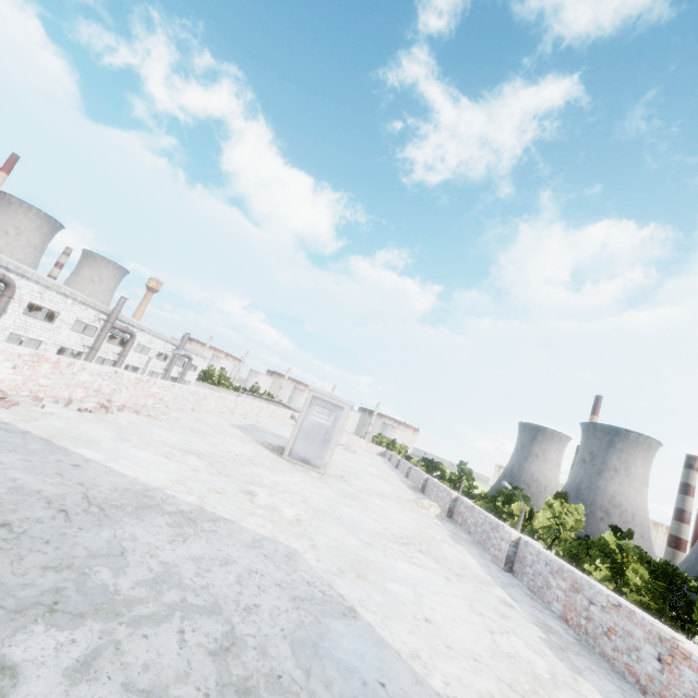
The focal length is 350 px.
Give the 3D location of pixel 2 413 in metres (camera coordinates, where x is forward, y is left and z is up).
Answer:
(4.95, 4.91, -0.92)

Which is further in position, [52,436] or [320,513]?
[320,513]

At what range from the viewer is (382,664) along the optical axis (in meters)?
2.82

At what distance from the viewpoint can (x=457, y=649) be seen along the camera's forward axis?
139 inches

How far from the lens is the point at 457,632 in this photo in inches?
154

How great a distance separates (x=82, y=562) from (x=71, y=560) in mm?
74

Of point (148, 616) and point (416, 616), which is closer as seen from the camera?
point (148, 616)

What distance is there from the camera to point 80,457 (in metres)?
4.52

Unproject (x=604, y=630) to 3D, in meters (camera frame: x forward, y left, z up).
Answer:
(4.99, -3.66, -4.03)

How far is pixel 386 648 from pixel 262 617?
1162mm

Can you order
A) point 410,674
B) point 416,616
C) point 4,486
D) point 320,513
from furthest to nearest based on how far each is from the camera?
point 320,513 → point 416,616 → point 4,486 → point 410,674

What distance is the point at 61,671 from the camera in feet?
5.80

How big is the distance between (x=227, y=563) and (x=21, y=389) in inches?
215

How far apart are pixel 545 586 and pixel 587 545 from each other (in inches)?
1309

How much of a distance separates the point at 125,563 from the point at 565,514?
42106mm

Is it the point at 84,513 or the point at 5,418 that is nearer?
the point at 84,513

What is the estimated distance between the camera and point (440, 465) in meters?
67.1

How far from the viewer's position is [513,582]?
273 inches

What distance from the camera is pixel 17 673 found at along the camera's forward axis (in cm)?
168

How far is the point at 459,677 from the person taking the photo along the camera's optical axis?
10.1 ft

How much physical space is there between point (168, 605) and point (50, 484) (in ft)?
6.76

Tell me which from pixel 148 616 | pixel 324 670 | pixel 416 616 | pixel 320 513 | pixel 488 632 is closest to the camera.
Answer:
pixel 148 616

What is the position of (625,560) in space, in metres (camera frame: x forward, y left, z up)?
(26.25, -20.79, -15.87)
